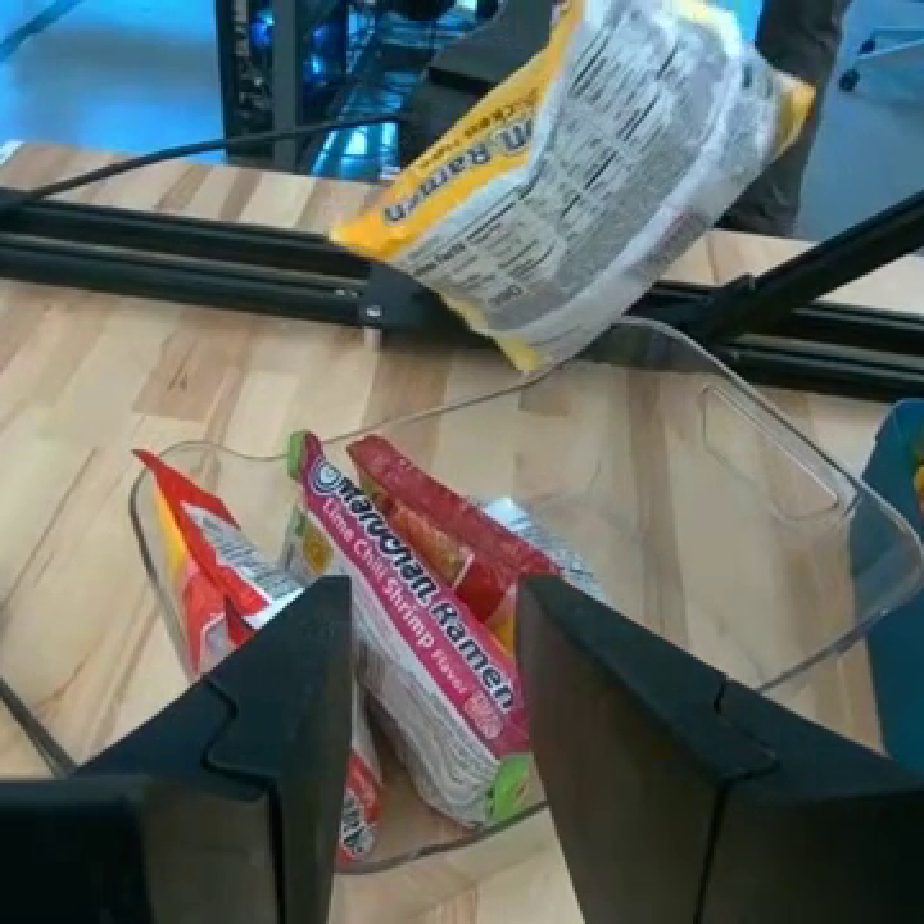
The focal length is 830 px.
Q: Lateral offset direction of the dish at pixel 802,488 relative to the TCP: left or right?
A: Right, judging by the image.
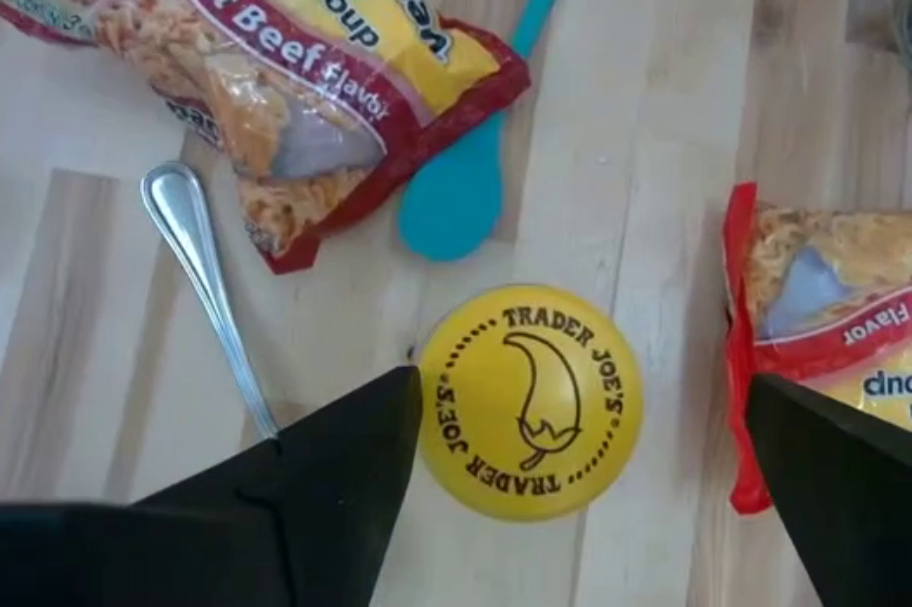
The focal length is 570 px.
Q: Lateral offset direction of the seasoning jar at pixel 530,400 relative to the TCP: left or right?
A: Left, judging by the image.
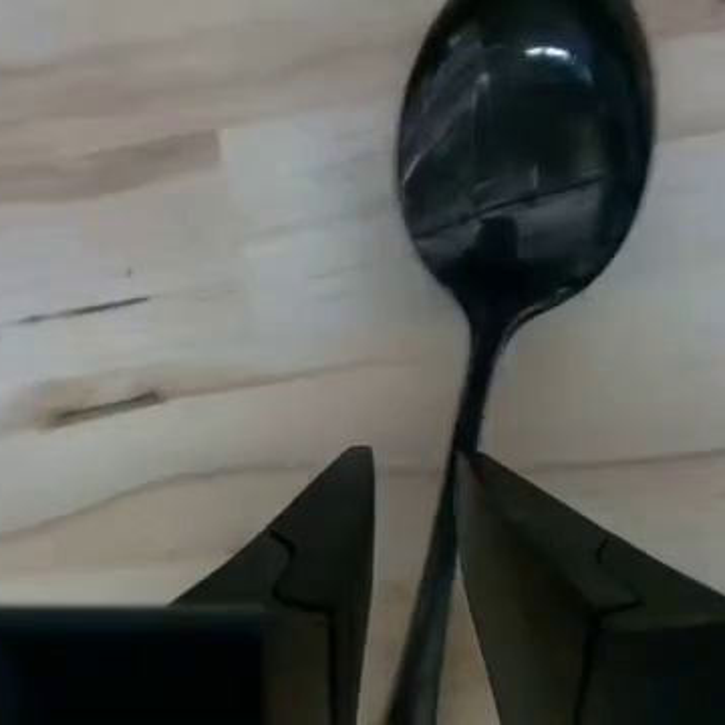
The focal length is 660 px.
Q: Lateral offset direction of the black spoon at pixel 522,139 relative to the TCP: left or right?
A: Right, judging by the image.
